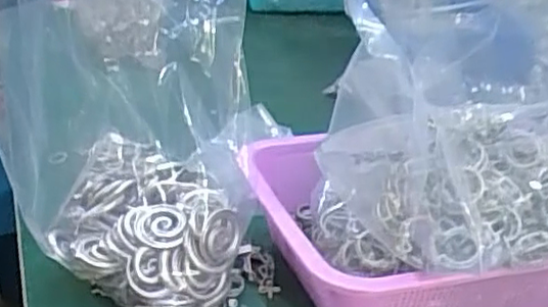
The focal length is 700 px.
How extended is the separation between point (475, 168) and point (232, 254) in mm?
176

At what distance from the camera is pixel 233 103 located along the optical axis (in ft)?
1.662

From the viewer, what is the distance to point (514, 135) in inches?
19.14

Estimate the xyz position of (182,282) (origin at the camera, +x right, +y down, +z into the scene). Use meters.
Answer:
(-0.063, 0.088, 0.481)

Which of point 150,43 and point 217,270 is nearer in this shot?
point 150,43

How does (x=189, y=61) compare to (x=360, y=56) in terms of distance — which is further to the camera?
(x=189, y=61)

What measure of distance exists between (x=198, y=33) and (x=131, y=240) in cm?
15.3

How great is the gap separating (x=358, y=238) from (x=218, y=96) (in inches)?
5.50

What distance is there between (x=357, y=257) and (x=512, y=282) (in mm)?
100

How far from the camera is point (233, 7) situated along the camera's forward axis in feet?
1.616

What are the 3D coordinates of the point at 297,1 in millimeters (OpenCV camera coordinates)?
(43, -287, 1317)

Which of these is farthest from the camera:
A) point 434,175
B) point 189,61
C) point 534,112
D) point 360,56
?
point 534,112

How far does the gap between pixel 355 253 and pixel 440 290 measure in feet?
0.217

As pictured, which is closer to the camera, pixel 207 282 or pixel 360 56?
pixel 360 56

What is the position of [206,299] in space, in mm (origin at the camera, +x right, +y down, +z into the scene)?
(-48, 103, 493)

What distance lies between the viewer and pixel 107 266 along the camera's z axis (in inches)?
19.40

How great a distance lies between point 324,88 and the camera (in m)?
0.935

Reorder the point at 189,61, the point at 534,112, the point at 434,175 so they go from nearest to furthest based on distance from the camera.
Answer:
the point at 434,175, the point at 189,61, the point at 534,112

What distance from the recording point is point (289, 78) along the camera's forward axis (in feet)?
3.170

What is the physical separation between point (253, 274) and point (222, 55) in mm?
180

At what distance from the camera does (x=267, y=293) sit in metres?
0.542

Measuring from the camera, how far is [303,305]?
529 millimetres

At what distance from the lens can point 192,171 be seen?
0.546 metres
